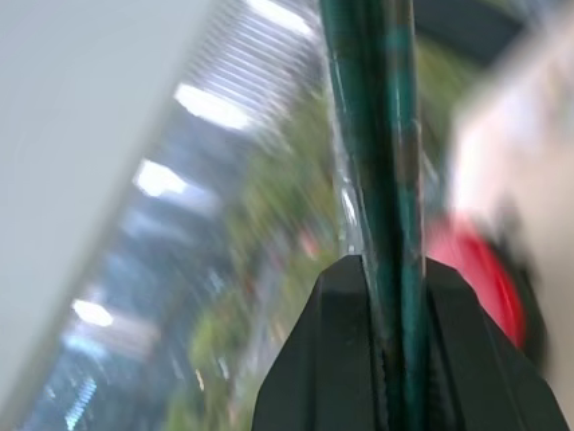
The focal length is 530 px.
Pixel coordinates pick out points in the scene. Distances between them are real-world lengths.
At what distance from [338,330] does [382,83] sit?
32 millimetres

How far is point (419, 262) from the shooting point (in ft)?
0.232

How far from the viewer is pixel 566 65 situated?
0.596 m

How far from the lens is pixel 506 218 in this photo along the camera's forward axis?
1.955 ft

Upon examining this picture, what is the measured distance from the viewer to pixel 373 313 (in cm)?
7.1

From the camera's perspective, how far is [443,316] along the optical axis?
70 millimetres

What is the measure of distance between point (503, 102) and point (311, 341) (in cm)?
74.2

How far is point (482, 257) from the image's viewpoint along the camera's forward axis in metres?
0.507

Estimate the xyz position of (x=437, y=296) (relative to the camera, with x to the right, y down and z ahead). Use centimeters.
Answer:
(2.1, 1.1, 7.3)

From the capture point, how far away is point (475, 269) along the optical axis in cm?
50.4

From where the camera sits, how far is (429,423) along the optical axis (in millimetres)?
66

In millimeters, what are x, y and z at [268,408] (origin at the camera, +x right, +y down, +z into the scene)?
(-2, 23, 62)

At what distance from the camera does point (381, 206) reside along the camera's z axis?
6.9 centimetres

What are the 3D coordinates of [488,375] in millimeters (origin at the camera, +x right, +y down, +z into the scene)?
(25, 20, 62)

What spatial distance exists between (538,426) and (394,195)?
0.033m
